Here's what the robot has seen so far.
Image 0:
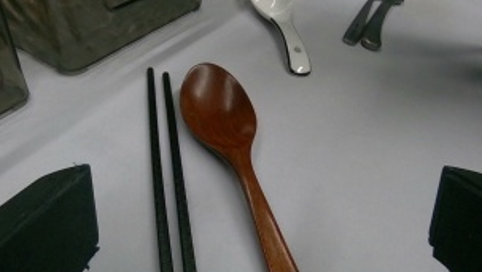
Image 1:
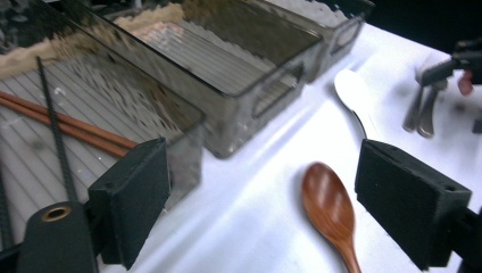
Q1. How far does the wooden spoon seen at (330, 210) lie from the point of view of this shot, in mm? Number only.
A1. 195

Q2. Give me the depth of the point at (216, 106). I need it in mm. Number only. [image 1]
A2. 186

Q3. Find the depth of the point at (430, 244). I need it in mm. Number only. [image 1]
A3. 65

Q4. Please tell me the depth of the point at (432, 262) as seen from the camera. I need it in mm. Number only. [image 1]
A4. 67

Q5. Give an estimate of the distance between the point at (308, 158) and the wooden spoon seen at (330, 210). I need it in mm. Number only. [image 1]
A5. 61

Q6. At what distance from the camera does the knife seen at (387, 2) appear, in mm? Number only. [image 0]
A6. 390

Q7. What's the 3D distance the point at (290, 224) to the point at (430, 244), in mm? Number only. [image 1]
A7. 138

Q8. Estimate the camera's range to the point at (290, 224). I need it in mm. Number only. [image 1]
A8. 197

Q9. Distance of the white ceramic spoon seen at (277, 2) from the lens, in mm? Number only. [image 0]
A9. 320

